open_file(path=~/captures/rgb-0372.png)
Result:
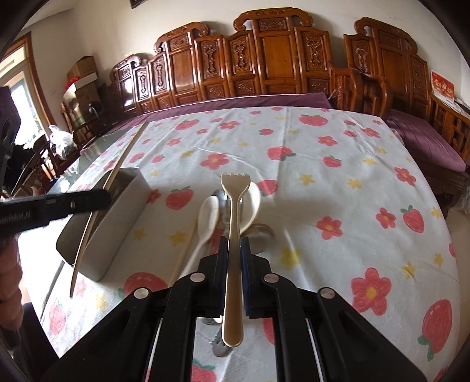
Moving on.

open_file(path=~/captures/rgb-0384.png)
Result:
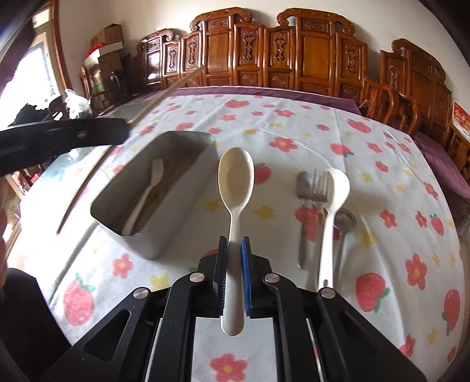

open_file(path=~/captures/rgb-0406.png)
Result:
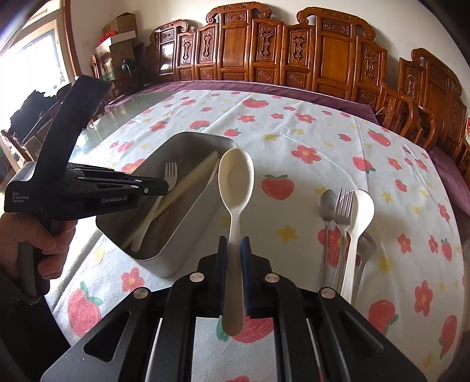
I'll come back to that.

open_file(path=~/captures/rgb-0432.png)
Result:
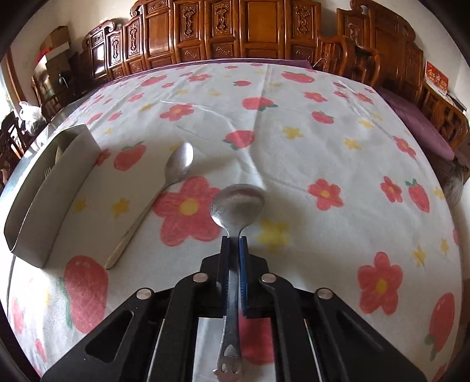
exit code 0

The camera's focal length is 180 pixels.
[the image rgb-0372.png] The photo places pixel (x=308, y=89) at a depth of 92 cm.
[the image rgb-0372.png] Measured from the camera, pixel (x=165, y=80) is 118 cm away.
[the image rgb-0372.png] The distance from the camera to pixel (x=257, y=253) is 20 cm.
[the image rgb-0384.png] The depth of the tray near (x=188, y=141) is 31 cm.
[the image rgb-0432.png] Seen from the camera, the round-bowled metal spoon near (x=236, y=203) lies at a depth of 14 cm.
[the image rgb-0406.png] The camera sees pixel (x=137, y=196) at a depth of 12 cm.
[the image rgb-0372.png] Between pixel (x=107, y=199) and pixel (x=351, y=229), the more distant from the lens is pixel (x=351, y=229).
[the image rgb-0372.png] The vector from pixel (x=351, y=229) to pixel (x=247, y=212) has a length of 14 cm.
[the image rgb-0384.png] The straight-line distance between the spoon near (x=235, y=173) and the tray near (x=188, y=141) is 19 cm.
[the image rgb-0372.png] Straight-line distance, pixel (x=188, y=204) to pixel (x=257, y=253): 14 cm.
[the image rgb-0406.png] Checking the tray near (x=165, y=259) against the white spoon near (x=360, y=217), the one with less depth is the tray.
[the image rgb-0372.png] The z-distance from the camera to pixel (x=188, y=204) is 28 cm.
